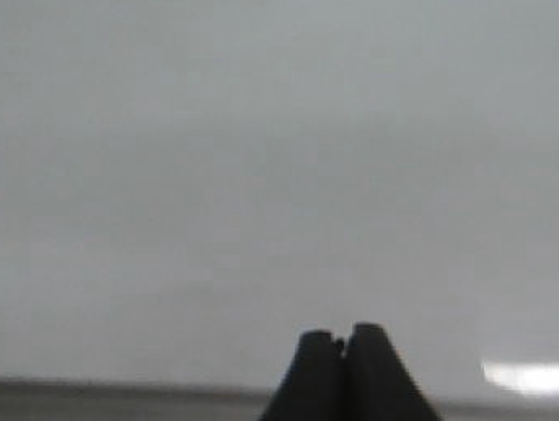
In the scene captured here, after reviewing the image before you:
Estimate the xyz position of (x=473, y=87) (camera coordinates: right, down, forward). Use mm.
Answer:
(42, -27, 170)

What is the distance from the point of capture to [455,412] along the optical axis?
164mm

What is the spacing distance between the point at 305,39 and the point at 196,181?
0.040 m

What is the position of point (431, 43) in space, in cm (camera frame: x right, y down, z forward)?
(3.3, -3.7, 17.3)

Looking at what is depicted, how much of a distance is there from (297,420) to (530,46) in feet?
0.371

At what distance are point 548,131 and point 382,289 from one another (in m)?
0.049

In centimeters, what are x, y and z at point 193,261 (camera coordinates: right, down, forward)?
(-1.9, 1.1, 17.7)

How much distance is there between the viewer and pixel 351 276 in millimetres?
171

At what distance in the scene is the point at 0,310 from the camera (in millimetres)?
183

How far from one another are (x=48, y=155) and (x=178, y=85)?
0.108 feet

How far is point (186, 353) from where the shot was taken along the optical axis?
0.176m

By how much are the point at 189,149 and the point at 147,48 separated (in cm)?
2.6

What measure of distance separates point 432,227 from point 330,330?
0.031m

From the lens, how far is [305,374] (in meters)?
0.098

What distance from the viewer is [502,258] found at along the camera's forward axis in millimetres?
167

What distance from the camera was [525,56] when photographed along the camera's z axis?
0.555 ft

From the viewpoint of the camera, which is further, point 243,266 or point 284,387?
point 243,266

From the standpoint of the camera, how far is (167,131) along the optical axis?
0.181 m

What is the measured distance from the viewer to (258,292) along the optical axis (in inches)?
6.86

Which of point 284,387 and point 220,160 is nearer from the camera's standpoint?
point 284,387

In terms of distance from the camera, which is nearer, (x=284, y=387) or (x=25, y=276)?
(x=284, y=387)
